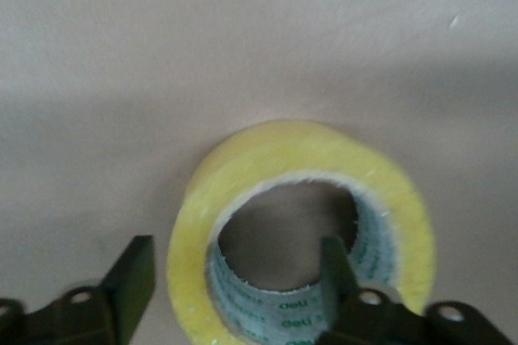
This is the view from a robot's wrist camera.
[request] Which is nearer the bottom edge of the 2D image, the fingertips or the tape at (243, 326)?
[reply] The tape at (243, 326).
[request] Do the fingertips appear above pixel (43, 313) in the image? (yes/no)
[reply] Yes.
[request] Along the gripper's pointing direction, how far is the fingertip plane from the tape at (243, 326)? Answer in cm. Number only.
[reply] 1.1
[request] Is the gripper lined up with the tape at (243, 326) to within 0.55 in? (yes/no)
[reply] No.
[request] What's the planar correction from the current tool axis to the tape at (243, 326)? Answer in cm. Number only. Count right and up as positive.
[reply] (0.2, -2.9)
